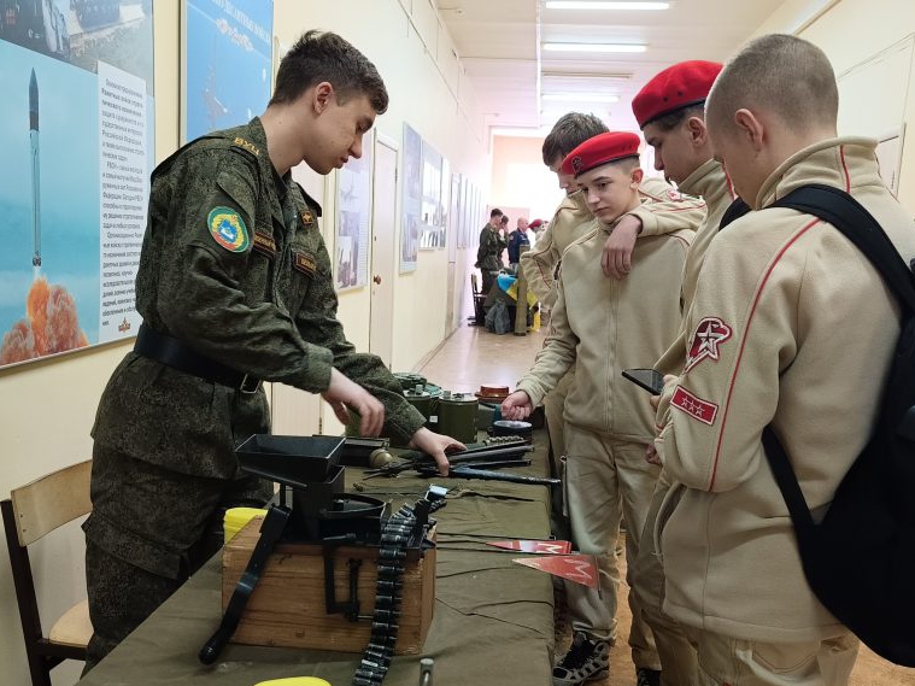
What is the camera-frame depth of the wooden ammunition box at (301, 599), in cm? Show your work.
Edge pixels: (220, 585), (436, 598)
Physical span parallel to the image plane ≈ 27.7 cm
Apparent span = √((436 - 220)² + (598 - 585)²) = 216 px
Focal length ≈ 920 px
Distance = focal length · physical span / apparent span = 920 · 27.7 / 216 = 118.0 cm
